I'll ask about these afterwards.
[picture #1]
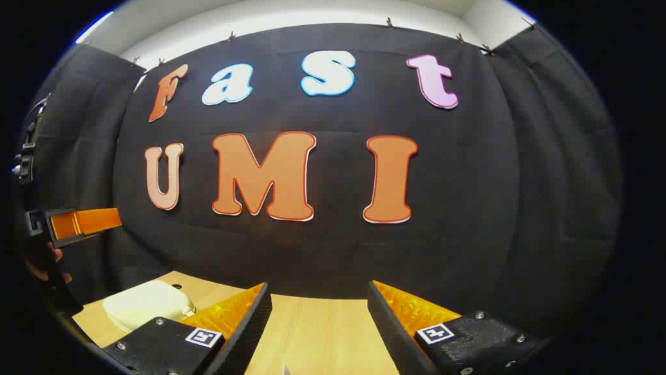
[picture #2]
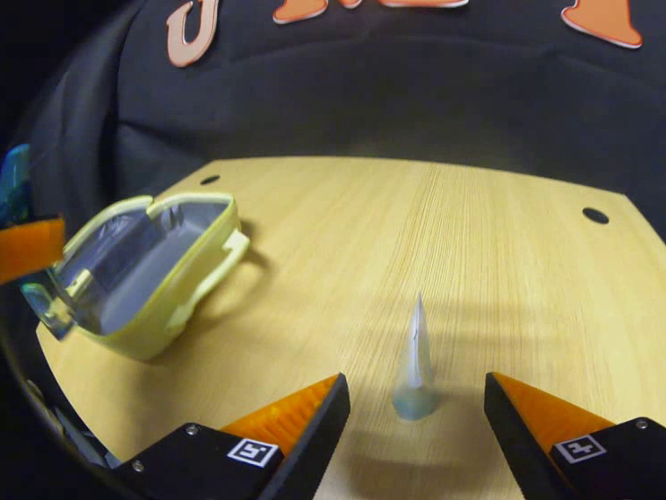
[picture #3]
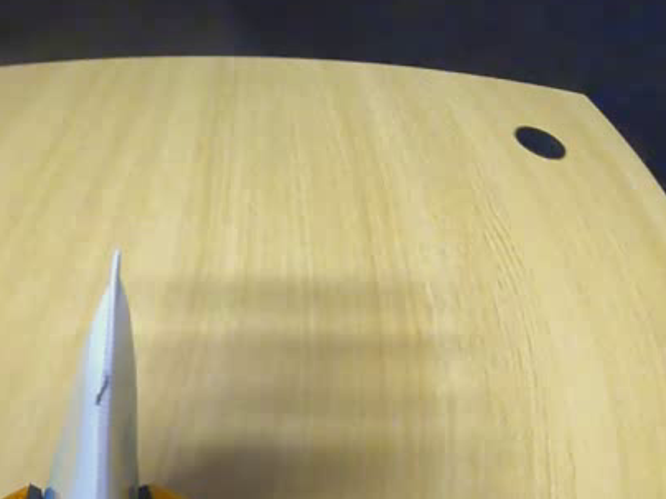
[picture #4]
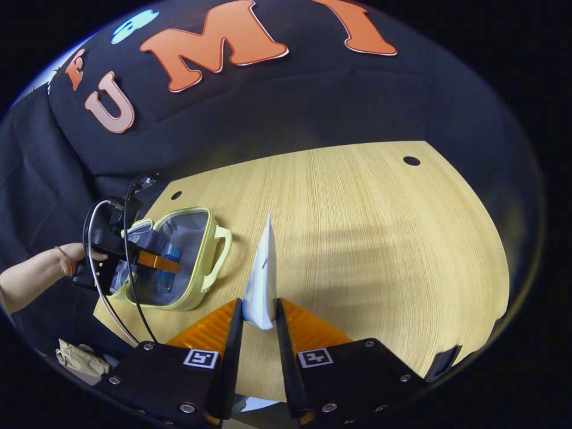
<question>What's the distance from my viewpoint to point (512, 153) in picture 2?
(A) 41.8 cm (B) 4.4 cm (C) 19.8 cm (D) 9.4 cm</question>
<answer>A</answer>
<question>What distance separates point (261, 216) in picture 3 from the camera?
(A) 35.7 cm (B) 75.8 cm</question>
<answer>A</answer>
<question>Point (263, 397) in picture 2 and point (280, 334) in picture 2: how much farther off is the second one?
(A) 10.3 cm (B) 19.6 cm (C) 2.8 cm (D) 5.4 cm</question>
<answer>D</answer>
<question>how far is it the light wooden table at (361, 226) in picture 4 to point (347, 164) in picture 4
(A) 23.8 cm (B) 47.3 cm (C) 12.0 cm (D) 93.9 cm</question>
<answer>A</answer>
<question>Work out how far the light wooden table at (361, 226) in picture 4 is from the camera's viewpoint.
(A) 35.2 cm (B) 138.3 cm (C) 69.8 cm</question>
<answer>A</answer>
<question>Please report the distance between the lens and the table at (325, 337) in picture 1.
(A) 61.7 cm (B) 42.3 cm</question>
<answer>B</answer>
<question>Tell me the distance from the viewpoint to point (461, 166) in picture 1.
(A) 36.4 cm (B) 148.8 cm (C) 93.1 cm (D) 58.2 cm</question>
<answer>D</answer>
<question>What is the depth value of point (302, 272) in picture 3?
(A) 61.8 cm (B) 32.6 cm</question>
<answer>B</answer>
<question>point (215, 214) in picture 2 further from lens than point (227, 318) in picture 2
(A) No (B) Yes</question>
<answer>B</answer>
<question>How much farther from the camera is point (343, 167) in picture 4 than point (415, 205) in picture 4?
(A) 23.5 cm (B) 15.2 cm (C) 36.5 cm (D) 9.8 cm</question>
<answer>B</answer>
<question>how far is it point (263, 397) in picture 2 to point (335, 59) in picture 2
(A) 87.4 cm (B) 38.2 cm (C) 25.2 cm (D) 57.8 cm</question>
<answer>D</answer>
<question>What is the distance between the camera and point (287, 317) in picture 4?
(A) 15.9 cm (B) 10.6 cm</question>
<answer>B</answer>
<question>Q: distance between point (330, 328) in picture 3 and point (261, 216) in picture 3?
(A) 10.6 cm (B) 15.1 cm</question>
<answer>A</answer>
